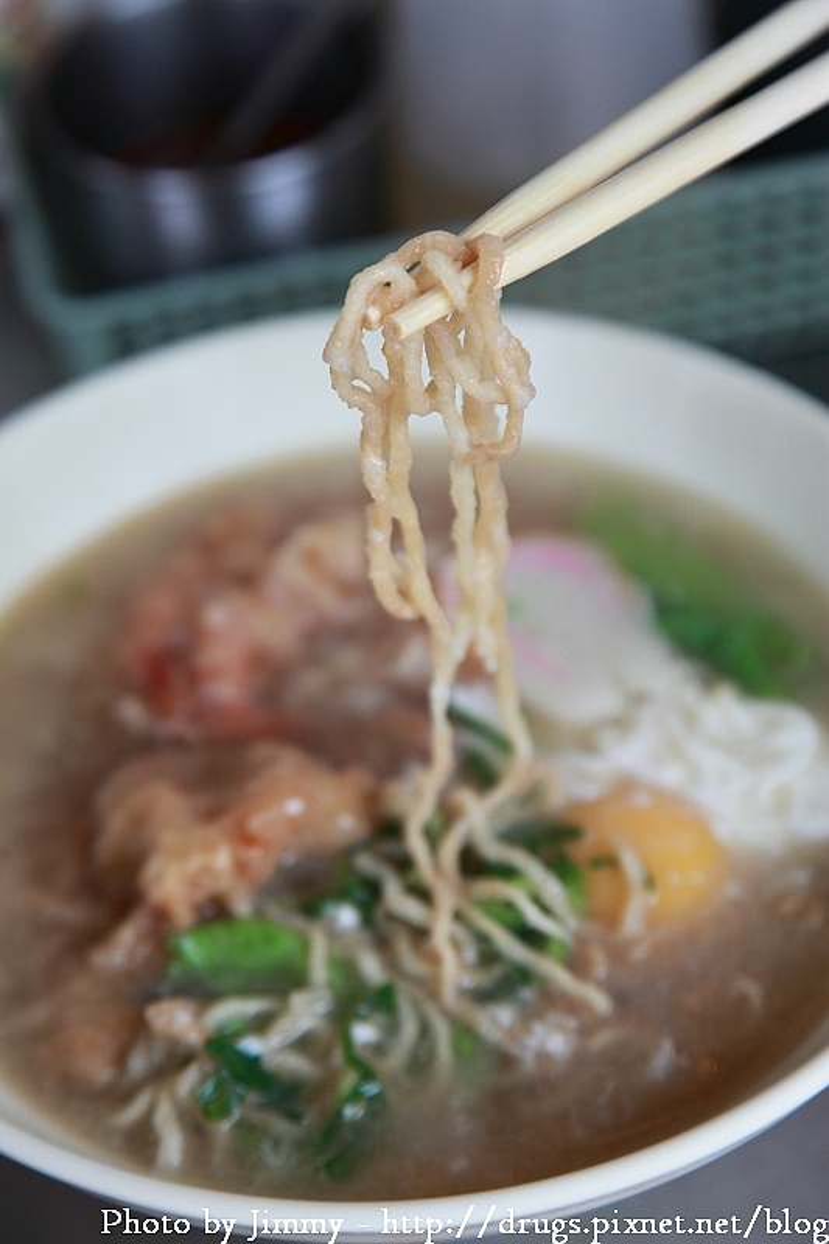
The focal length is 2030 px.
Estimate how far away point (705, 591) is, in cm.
51.9
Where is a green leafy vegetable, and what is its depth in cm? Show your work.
Location: (702, 599)
Opposite edges: (593, 506), (792, 680)
Size in pixels = √((792 − 593)² + (680 − 506)²) = 264 px
Real size ≈ 6.7 cm
Distance = focal length × real size ÷ size in pixels = 2030 × 6.7 ÷ 264 = 51.5 cm
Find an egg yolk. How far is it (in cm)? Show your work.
Location: (654, 848)
Opposite edges: (565, 818), (722, 882)
Size in pixels = √((722 − 565)² + (882 − 818)²) = 170 px
Real size ≈ 3.8 cm
Distance = focal length × real size ÷ size in pixels = 2030 × 3.8 ÷ 170 = 45.4 cm
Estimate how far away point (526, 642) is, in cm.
51.4
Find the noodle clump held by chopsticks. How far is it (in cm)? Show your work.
Location: (405, 587)
Opposite edges: (423, 238), (461, 1003)
Size in pixels = √((461 − 423)² + (1003 − 238)²) = 766 px
Real size ≈ 15.5 cm
Distance = focal length × real size ÷ size in pixels = 2030 × 15.5 ÷ 766 = 41.1 cm
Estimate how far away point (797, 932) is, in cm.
44.2
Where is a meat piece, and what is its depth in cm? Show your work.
Location: (224, 824)
Opposite edges: (97, 852), (374, 793)
Size in pixels = √((374 − 97)² + (852 − 793)²) = 283 px
Real size ≈ 6.4 cm
Distance = focal length × real size ÷ size in pixels = 2030 × 6.4 ÷ 283 = 45.9 cm
